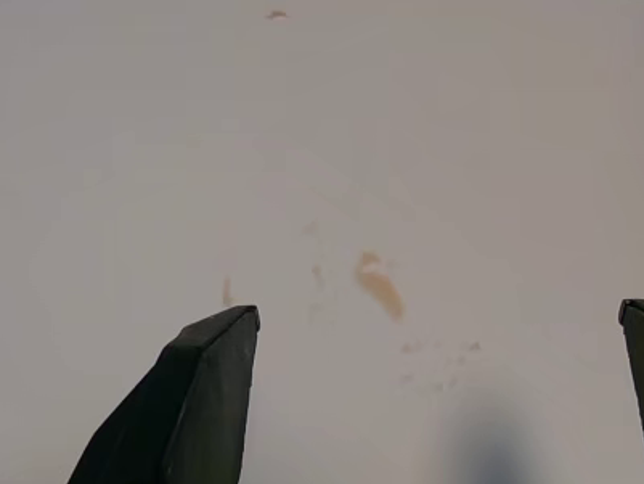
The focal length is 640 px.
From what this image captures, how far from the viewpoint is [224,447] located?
100mm

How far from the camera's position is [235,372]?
110 mm

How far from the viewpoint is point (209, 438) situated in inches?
3.73

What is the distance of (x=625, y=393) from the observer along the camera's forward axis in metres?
0.18

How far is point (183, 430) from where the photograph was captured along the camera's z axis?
0.09 meters

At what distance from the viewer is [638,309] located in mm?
110

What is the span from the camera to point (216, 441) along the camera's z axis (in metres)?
0.10

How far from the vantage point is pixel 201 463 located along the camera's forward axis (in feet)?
0.30
